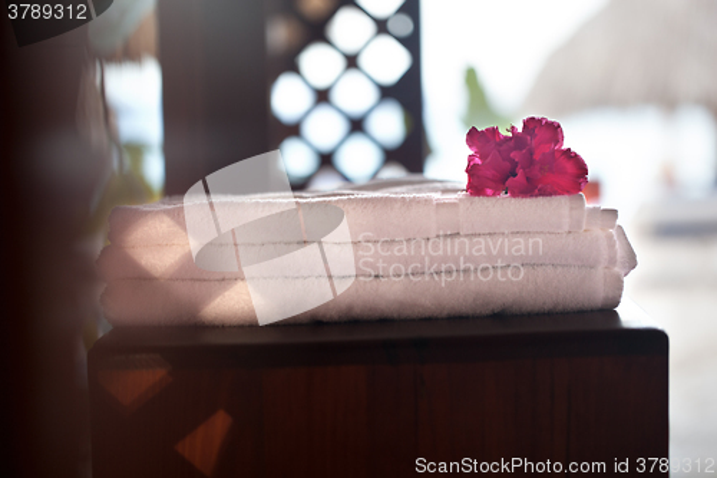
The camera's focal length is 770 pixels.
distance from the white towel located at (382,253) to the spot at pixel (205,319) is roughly 5.2 inches
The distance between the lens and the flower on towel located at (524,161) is 21.8 inches.
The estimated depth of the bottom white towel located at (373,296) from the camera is 21.0 inches.
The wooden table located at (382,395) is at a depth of 19.2 inches.
